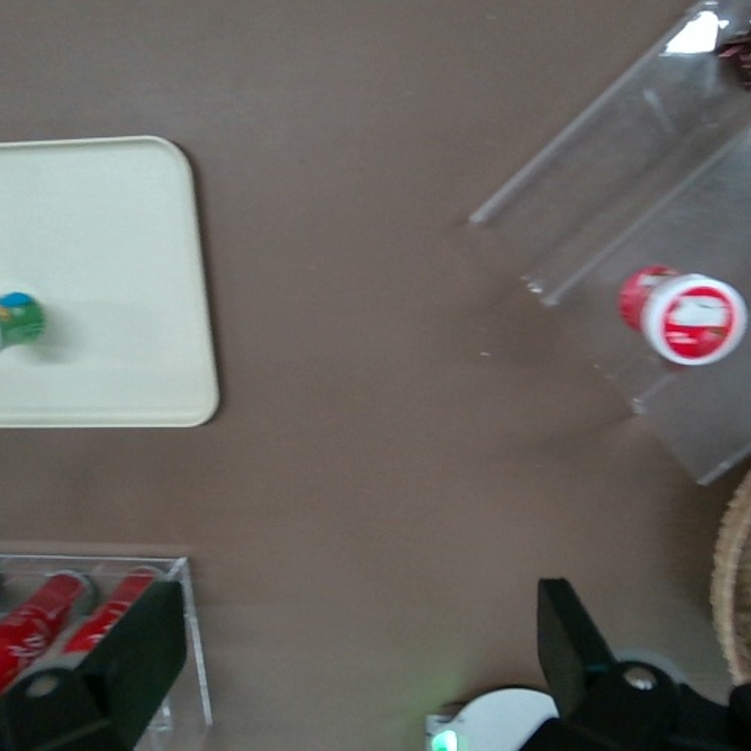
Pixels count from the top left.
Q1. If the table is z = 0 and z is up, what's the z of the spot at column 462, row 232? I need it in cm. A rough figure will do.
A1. 0 cm.

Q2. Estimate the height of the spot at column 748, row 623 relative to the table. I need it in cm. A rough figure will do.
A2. 5 cm.

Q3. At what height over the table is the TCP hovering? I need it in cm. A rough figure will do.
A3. 41 cm.

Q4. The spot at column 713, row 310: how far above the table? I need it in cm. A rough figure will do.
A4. 17 cm.

